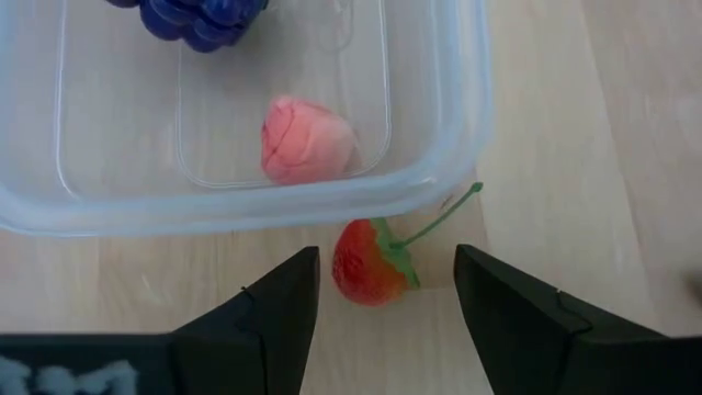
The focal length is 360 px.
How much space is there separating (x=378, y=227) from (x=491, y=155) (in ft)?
0.15

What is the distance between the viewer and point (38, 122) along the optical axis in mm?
143

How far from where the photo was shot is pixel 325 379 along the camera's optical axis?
11.4 centimetres

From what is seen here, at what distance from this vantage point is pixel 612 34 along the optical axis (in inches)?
4.74

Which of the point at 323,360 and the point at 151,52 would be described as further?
the point at 151,52

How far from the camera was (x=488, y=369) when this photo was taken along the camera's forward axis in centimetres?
8.5

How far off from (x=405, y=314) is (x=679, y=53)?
12.5 cm

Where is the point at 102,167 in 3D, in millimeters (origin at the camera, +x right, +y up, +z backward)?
(-96, 12, -136)

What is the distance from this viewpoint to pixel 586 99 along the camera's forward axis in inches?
4.65

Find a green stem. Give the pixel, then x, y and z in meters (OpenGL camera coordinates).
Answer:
(443, 215), at (0.030, -0.006, -0.118)

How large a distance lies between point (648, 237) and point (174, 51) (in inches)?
7.06

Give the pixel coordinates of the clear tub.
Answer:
[461,121]

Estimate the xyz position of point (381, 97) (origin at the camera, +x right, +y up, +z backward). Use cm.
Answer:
(1.0, 3.6, -12.6)

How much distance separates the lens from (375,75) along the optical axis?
0.417 feet

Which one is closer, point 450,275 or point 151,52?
point 450,275

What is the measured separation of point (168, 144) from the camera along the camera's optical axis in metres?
0.13

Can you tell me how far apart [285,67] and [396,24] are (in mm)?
44

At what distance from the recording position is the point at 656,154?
0.369 ft
